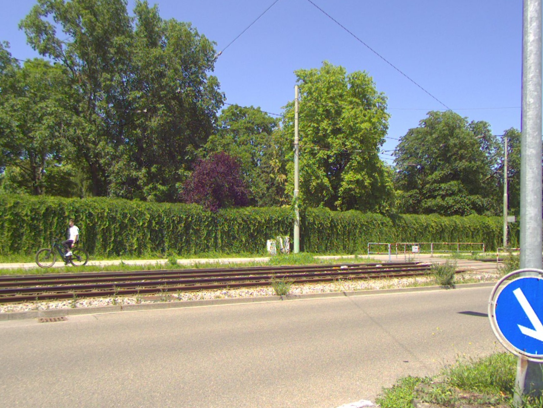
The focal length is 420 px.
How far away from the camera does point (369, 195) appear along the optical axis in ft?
126

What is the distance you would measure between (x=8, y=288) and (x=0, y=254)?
867 centimetres

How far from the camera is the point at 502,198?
141ft

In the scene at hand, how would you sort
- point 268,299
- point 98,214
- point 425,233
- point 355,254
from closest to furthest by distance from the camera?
point 268,299
point 98,214
point 355,254
point 425,233

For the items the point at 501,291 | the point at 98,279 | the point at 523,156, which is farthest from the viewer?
the point at 523,156

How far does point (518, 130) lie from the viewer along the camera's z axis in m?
43.5

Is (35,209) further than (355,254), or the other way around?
(355,254)

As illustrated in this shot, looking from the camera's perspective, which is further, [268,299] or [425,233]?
[425,233]

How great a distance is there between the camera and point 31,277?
1263 centimetres

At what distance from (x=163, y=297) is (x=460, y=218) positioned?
118ft

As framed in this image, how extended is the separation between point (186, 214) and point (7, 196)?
878 cm

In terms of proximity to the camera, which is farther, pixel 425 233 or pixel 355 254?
pixel 425 233

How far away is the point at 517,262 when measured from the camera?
635 inches

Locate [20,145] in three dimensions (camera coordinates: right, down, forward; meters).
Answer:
(-14.24, -3.19, 22.57)

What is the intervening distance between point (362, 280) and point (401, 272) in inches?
132

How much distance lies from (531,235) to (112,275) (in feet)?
154

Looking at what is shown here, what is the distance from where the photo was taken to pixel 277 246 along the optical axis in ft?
85.8

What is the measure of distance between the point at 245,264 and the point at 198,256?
14.7ft

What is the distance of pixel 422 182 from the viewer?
158ft

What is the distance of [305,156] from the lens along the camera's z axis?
3187cm

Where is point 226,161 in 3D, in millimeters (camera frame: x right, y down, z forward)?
(-2814, -2500, 25508)

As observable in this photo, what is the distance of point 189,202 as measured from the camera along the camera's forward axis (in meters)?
23.1

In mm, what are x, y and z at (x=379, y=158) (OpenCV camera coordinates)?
(8723, -3568, 35899)
